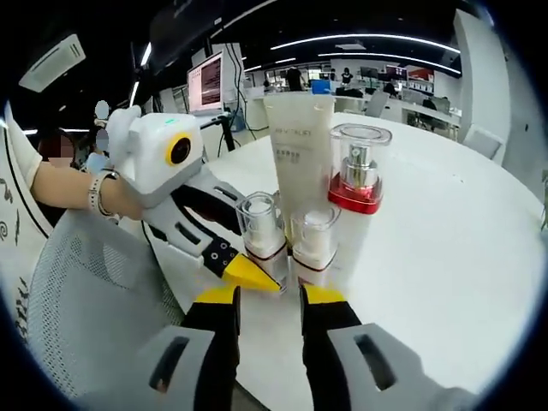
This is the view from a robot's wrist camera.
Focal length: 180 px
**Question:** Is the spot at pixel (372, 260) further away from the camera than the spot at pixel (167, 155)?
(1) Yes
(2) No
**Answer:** 1

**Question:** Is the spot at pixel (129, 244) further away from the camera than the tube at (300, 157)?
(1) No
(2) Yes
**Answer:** 2

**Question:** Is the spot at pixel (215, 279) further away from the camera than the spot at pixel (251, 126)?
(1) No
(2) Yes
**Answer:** 1

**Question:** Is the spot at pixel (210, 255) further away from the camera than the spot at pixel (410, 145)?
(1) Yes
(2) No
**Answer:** 2

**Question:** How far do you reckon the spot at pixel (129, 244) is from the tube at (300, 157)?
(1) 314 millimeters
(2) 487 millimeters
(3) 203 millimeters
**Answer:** 1

